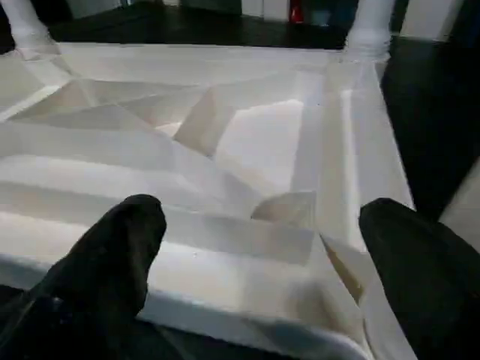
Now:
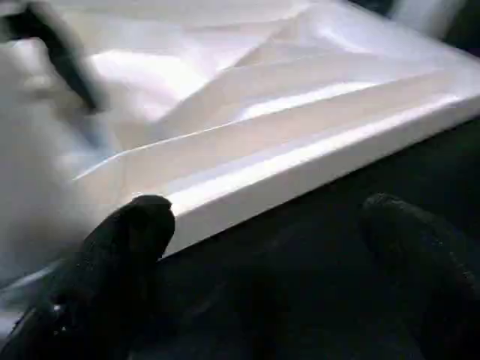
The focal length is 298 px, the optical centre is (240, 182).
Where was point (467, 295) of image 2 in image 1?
on the gripper
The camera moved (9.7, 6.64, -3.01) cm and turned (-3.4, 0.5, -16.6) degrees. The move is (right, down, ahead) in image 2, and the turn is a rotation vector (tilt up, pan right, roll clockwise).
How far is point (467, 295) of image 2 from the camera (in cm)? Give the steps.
Same point in image 1: it moves with the camera, so can't triangulate
Estimated depth ≈ 6.0 cm
